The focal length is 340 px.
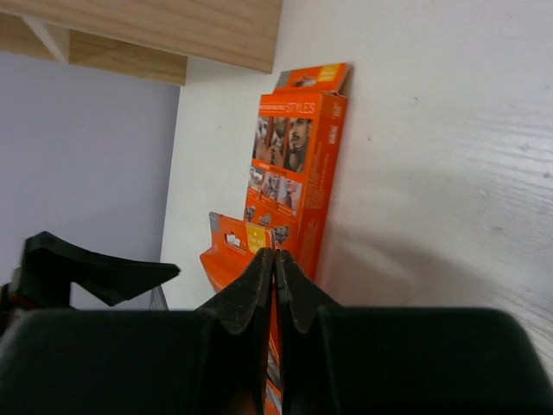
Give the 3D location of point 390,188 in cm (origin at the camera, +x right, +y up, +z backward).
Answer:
(7.2, 1.1, -21.0)

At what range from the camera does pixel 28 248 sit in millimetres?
263

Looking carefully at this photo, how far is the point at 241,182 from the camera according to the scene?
412 millimetres

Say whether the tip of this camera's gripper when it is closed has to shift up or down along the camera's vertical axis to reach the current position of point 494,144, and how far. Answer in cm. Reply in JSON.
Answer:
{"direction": "up", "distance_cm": 4.7}

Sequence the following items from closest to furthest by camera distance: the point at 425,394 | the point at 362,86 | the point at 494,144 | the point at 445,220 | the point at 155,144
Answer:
the point at 425,394, the point at 494,144, the point at 445,220, the point at 362,86, the point at 155,144

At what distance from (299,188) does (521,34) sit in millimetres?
153

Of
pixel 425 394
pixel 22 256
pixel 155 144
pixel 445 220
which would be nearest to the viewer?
pixel 425 394

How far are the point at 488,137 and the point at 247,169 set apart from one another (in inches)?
10.80

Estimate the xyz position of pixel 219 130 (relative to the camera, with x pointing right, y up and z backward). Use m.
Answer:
(-0.079, 0.109, -0.488)

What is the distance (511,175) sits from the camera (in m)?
0.15

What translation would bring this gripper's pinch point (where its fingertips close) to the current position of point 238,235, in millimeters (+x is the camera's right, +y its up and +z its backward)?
(-17, 3, -40)

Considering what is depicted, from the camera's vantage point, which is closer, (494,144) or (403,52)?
(494,144)

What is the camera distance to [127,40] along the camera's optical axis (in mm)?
286

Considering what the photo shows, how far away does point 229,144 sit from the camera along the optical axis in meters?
0.46

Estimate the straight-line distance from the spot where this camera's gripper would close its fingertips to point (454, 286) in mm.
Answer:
99

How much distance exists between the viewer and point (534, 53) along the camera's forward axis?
144 mm

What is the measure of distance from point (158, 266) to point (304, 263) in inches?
5.66

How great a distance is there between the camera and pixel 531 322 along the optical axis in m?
0.14

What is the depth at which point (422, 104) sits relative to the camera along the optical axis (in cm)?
19.2

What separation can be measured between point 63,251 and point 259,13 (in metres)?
0.28

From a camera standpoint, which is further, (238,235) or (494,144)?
(238,235)

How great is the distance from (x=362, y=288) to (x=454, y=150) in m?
0.10

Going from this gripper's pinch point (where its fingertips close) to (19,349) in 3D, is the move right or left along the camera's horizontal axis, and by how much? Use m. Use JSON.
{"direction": "left", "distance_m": 0.021}

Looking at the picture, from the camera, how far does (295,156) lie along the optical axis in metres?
0.26

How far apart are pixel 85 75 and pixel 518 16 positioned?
72.0 cm

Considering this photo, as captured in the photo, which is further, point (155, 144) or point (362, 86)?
point (155, 144)

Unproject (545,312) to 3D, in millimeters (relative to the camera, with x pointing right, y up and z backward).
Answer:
(110, -43, -136)
